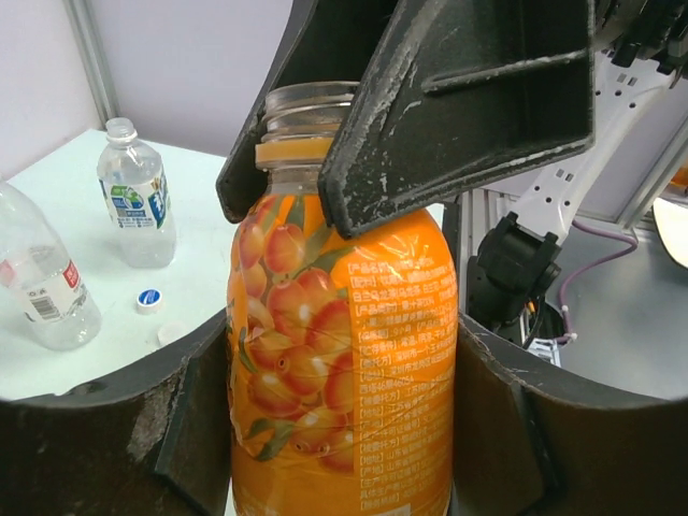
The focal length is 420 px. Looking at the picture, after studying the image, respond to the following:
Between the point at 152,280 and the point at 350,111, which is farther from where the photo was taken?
the point at 152,280

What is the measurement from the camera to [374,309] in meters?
0.091

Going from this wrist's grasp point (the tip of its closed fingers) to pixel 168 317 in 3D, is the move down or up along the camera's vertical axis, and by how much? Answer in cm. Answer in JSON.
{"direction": "down", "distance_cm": 5.1}

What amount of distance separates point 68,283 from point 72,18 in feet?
1.909

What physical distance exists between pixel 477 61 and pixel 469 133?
0.061 ft

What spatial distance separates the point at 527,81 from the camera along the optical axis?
0.120 meters

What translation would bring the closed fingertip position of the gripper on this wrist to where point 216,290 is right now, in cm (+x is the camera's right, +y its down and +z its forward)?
(-17.0, 2.1, 40.0)

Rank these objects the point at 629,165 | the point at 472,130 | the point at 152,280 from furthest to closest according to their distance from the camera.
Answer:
1. the point at 629,165
2. the point at 152,280
3. the point at 472,130

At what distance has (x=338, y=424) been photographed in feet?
0.296

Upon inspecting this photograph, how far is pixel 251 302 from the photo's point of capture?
9.9cm

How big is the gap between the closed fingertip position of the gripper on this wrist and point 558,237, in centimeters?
38.2

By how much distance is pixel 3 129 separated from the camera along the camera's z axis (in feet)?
2.138

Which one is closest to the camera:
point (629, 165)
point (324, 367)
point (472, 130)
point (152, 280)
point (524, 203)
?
point (324, 367)

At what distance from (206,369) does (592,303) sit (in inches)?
25.22

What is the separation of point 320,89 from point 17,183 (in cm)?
77.2

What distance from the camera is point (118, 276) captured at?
1.798 feet

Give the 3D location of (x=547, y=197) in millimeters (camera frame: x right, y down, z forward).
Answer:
(217, -69, 453)

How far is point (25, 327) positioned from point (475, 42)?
0.565 metres

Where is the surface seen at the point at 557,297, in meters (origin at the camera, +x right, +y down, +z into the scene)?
(0.306, 0.053, 0.609)

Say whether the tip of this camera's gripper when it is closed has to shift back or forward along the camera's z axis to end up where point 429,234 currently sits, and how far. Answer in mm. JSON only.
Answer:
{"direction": "back", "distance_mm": 43}

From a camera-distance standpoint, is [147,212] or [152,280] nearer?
[147,212]

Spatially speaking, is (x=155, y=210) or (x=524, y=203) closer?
(x=524, y=203)

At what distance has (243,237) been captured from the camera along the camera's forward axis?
10.6 centimetres

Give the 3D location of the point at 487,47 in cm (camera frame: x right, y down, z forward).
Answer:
(3.7, -5.7, 11.1)

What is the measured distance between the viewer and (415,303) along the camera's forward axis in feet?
0.316

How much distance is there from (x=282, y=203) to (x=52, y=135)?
845 millimetres

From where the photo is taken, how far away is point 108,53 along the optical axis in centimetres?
78.1
